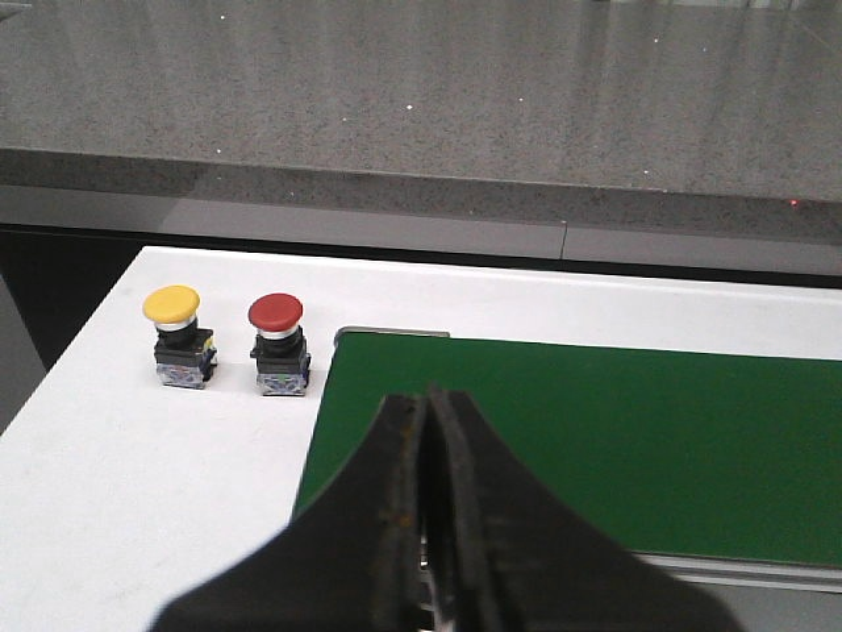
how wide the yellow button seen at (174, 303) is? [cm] 3.8 cm
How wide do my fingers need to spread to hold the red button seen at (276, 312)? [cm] 3.7 cm
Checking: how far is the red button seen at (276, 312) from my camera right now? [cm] 46.0 cm
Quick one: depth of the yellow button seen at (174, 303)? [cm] 46.5 cm
